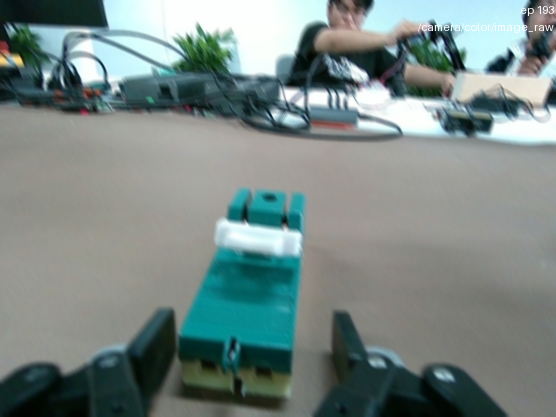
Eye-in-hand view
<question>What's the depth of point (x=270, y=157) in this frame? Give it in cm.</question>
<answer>roughly 42.5 cm</answer>
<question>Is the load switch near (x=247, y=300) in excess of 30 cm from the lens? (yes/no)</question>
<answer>no</answer>
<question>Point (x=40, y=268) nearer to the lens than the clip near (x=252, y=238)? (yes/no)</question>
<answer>no</answer>
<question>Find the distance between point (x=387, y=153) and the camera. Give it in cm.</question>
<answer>roughly 46.7 cm</answer>
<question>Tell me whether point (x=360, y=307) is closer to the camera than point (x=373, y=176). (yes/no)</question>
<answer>yes</answer>
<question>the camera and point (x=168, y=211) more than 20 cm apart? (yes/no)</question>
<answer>yes</answer>
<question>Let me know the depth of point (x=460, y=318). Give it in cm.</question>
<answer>roughly 18.2 cm</answer>
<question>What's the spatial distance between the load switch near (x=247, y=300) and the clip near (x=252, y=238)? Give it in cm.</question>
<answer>roughly 2.6 cm</answer>
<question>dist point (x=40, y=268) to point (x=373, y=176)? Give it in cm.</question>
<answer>roughly 31.6 cm</answer>
